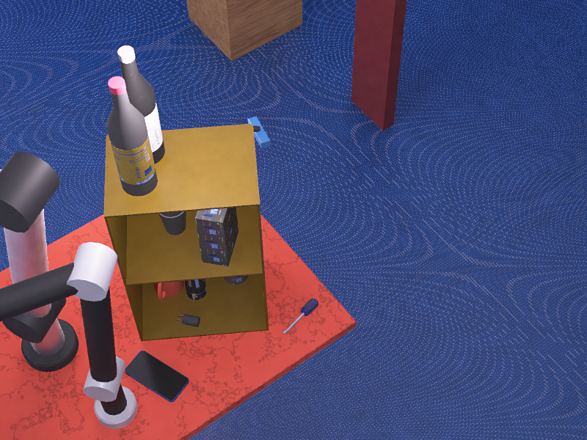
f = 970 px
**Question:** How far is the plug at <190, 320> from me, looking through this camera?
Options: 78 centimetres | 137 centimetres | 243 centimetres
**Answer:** 243 centimetres

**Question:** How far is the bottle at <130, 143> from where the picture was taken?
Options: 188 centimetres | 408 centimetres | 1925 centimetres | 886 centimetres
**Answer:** 188 centimetres

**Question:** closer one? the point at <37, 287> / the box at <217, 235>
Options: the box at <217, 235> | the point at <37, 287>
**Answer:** the point at <37, 287>

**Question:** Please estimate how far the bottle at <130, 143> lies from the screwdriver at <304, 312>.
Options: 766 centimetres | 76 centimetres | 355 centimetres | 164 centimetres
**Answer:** 76 centimetres

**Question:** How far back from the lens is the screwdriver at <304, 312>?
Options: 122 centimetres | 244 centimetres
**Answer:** 244 centimetres

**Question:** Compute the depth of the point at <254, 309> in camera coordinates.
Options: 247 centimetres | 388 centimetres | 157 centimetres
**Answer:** 247 centimetres

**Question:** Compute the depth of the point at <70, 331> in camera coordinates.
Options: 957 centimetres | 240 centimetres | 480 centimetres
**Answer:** 240 centimetres

